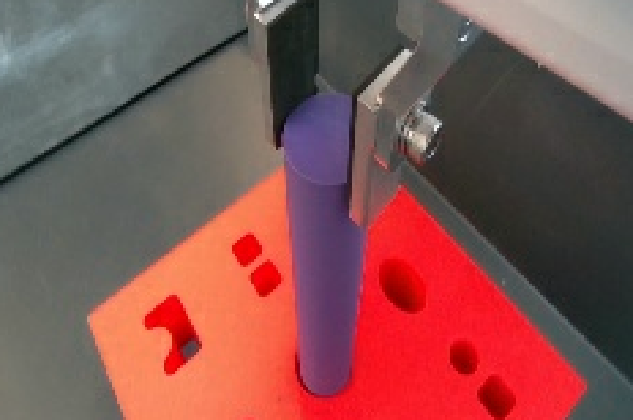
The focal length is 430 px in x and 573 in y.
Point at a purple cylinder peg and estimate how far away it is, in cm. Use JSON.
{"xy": [326, 244], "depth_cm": 15.7}
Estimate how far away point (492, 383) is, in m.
0.259
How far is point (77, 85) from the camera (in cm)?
44.0
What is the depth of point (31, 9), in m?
0.423
